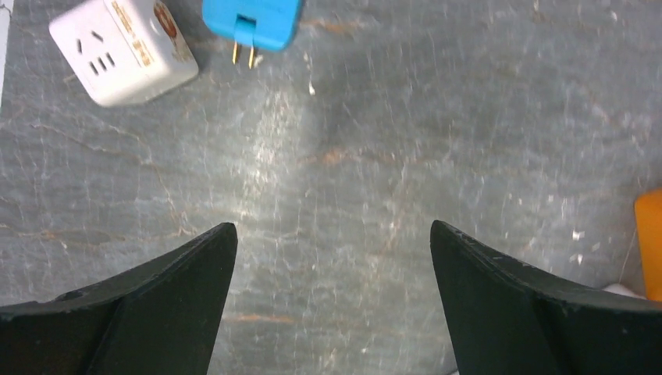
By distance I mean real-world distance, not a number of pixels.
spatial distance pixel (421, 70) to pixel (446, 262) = 183 millimeters.
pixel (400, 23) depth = 253 millimeters.
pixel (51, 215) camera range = 301 millimeters.
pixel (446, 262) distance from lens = 127 millimeters.
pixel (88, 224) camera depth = 303 millimeters.
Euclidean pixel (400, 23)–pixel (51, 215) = 342 millimeters.
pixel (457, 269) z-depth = 118 millimeters.
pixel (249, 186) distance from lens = 291 millimeters.
